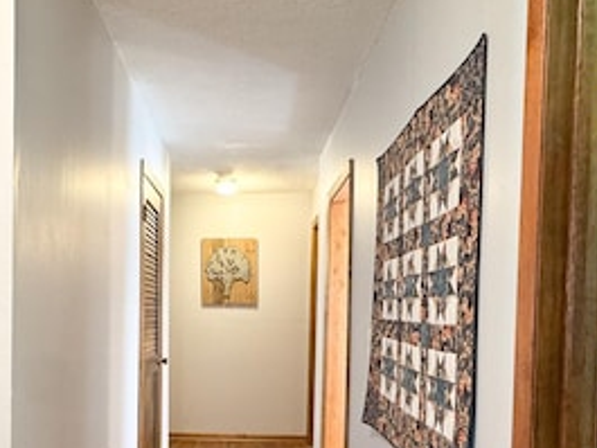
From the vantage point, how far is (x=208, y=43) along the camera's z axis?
2729mm

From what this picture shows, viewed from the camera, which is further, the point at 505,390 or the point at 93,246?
the point at 93,246

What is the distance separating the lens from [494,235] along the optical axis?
4.44 feet

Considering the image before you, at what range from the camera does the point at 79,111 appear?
2.10 metres

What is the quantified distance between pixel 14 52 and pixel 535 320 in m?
1.25

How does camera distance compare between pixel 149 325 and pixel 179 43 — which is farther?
pixel 149 325

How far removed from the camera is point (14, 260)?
141cm

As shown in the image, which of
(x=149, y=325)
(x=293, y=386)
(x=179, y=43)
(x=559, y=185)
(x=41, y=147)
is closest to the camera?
(x=559, y=185)

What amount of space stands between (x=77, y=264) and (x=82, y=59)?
26.8 inches

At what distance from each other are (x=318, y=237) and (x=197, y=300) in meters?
1.49

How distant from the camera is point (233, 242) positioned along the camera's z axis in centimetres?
584

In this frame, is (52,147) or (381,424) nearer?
(52,147)

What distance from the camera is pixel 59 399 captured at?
1749mm

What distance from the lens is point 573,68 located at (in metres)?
1.18

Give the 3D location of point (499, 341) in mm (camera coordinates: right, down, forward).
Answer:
(390, 240, 1277)

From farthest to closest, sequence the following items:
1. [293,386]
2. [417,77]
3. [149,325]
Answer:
[293,386], [149,325], [417,77]

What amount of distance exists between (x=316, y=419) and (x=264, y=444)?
1.19 metres

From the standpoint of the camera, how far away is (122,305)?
2.90 metres

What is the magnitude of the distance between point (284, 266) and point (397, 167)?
12.2 ft

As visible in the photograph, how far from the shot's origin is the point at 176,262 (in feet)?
19.0

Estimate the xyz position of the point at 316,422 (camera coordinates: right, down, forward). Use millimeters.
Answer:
(123, 1483, 4529)

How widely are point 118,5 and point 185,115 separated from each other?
1271 millimetres

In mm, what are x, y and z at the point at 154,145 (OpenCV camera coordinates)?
(-888, -453, 3843)
